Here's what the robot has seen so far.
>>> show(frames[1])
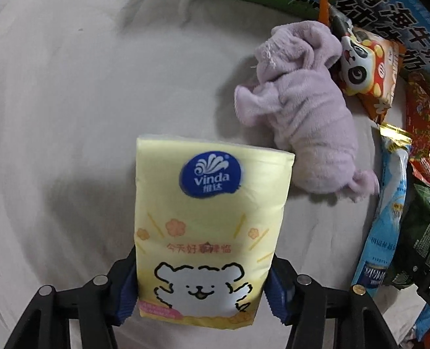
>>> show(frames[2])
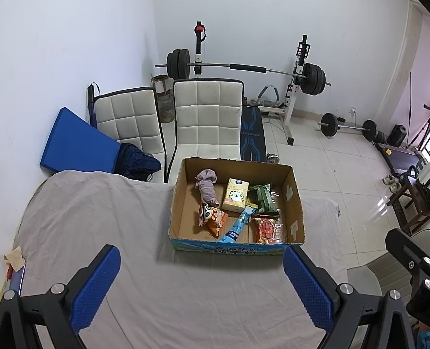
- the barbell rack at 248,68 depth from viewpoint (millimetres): 1553
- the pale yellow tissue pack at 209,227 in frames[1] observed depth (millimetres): 73
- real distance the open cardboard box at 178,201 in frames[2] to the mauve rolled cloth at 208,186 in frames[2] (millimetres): 100
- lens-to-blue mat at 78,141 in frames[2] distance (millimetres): 777
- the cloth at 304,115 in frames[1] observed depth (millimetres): 95
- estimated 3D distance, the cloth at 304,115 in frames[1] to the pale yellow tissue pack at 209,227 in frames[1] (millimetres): 73
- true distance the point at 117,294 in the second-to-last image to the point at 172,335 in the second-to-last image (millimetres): 84
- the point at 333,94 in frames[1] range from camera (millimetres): 93
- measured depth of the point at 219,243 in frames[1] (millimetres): 74
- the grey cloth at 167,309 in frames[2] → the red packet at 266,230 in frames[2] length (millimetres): 330
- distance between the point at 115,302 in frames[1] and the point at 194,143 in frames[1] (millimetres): 69
